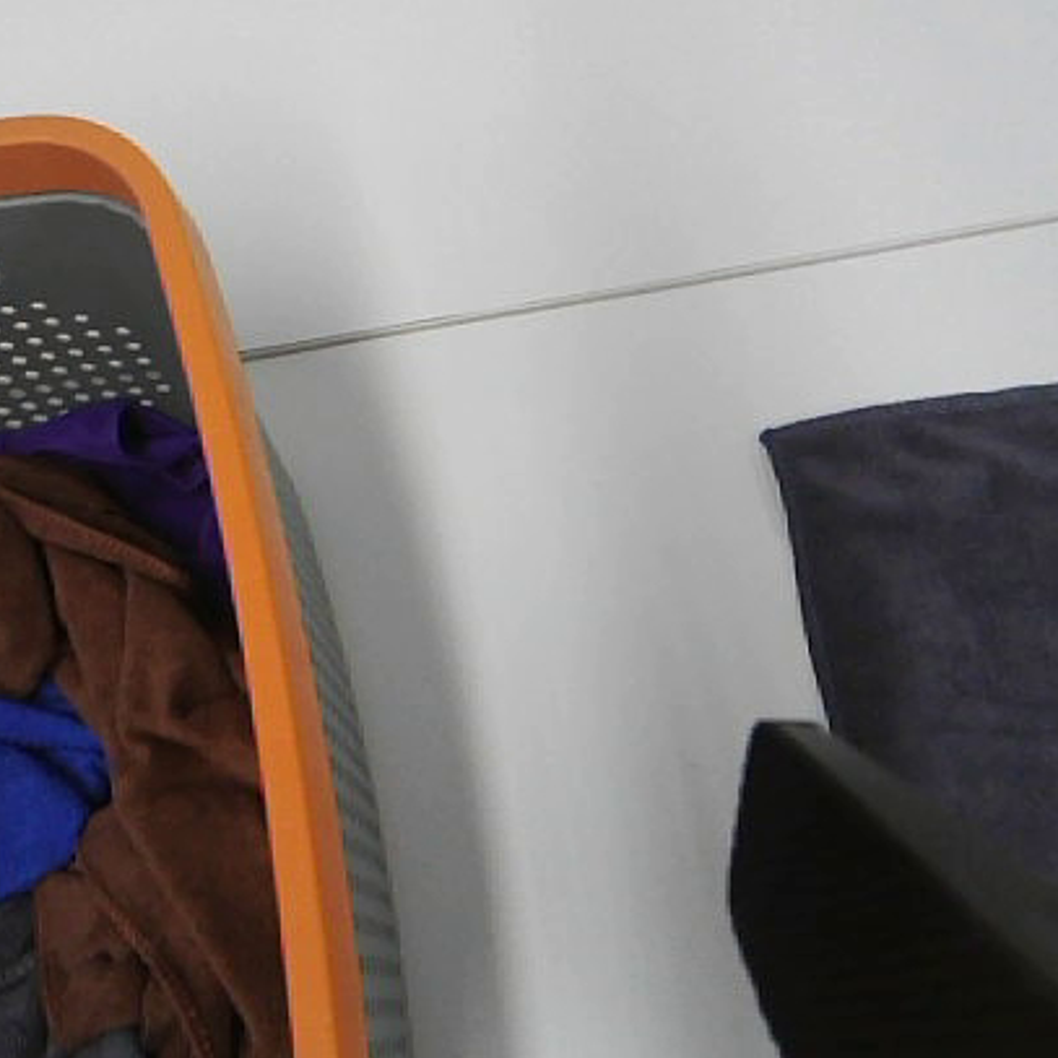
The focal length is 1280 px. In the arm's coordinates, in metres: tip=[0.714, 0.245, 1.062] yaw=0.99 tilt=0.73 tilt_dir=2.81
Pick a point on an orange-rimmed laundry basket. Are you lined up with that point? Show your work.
Orange-rimmed laundry basket: at (227, 435)
Going straight down, the gripper lands at: (549, 908)
Offset right in the image ≈ -0.060 m
Offset up in the image ≈ 0.101 m
Image right, in the arm's axes = (cos(yaw), sin(yaw)) = (cos(0.99), sin(0.99)) = (0.549, 0.836)
Image up, in the arm's axes = (-sin(yaw), cos(yaw)) = (-0.836, 0.549)
Move = offset right · image right + offset up · image up = -0.060 · (0.549, 0.836) + 0.101 · (-0.836, 0.549) = (-0.117, 0.005) m
Target = tip + move = (0.714, 0.245) + (-0.117, 0.005) = (0.597, 0.250) m
Distance to move = √((-0.117)² + 0.005²) = 0.117 m
Lined up (within 0.02 m)? 0.117 ≥ 0.02, so no
